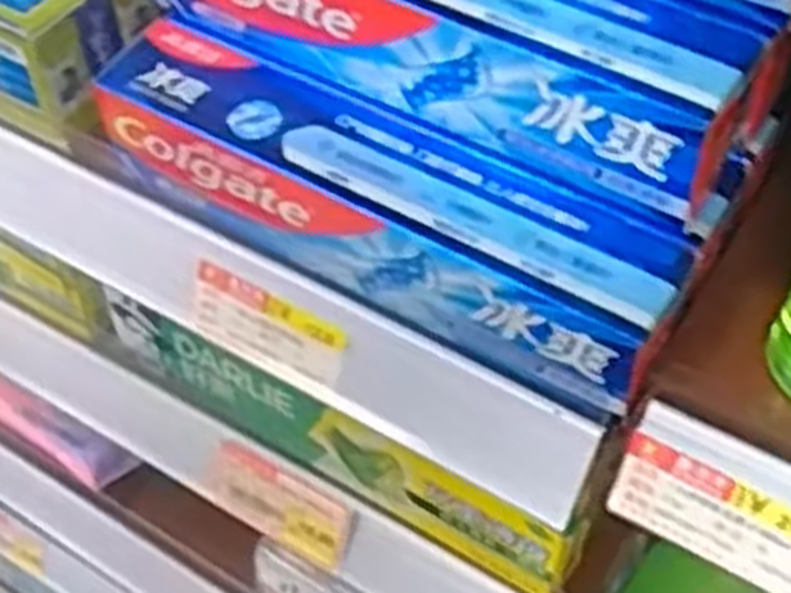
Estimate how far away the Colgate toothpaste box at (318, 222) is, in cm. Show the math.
Endpoints: (97, 79), (644, 357)
Physical size ≈ 20.0 cm
Apparent size = √((644 − 97)² + (357 − 79)²) = 614 px
Focal length ≈ 1200 px
Distance = focal length × physical size ÷ apparent size = 1200 × 20.0 ÷ 614 = 39.1 cm
